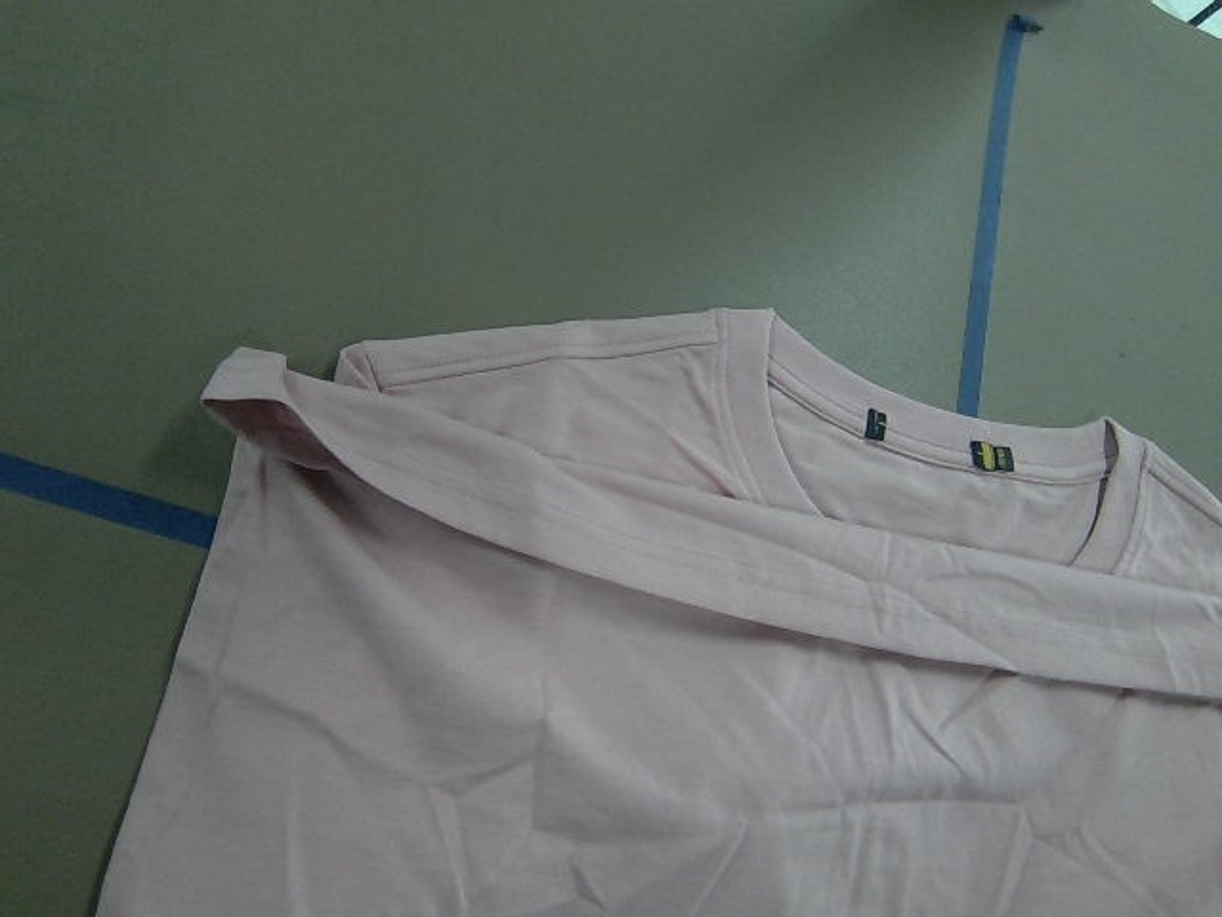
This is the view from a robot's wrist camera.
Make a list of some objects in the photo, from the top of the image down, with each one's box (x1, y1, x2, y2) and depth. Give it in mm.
- pink t-shirt: [97, 309, 1222, 917], 305 mm
- blue tape strip: [0, 453, 216, 548], 261 mm

